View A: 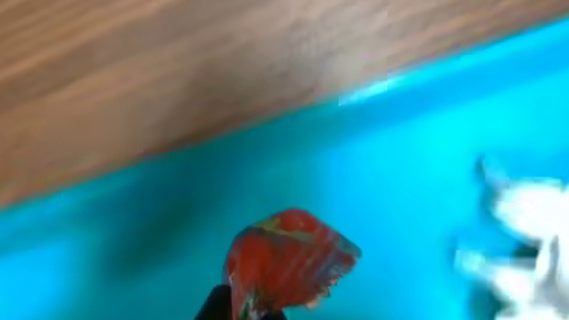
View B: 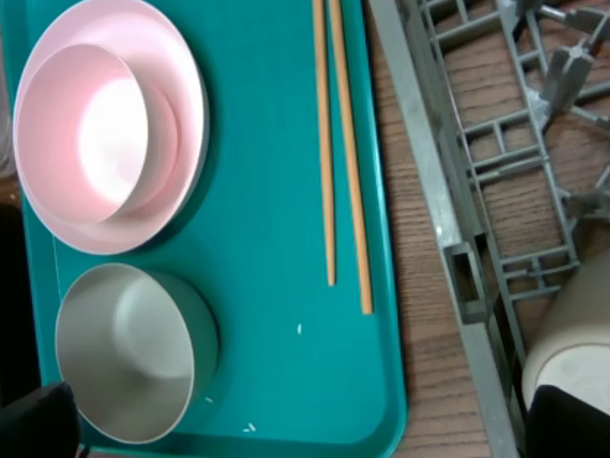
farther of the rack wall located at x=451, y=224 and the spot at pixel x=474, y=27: spot at pixel x=474, y=27
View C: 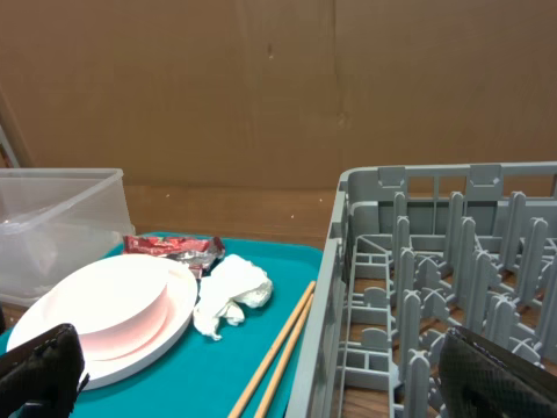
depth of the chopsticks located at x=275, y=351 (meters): 0.328
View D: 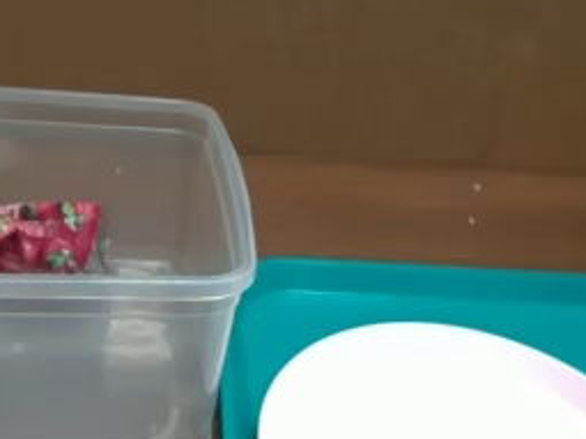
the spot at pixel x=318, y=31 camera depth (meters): 0.586
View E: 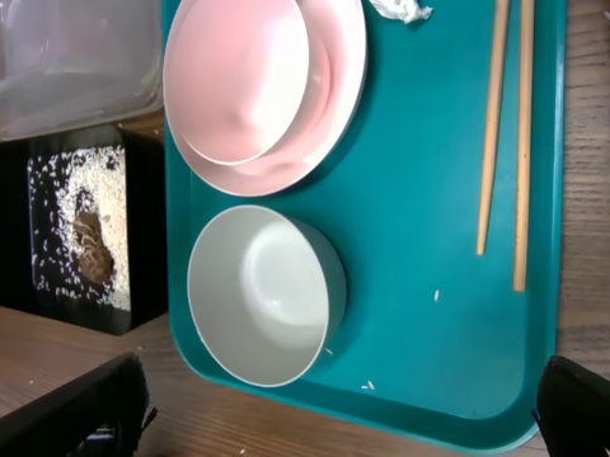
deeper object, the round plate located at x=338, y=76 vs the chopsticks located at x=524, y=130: round plate
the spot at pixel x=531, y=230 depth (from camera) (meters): 0.217
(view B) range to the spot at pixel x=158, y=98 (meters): 0.310
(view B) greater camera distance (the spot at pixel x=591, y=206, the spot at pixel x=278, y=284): spot at pixel x=278, y=284
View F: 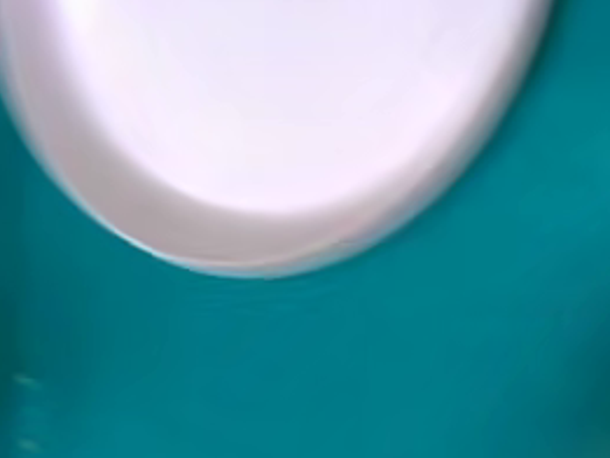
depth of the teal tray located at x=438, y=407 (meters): 0.212
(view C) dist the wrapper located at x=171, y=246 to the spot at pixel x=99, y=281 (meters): 0.096
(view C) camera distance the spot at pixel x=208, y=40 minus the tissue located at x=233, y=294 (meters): 0.233
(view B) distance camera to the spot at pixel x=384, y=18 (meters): 0.181
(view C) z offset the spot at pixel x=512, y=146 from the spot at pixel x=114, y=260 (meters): 0.100
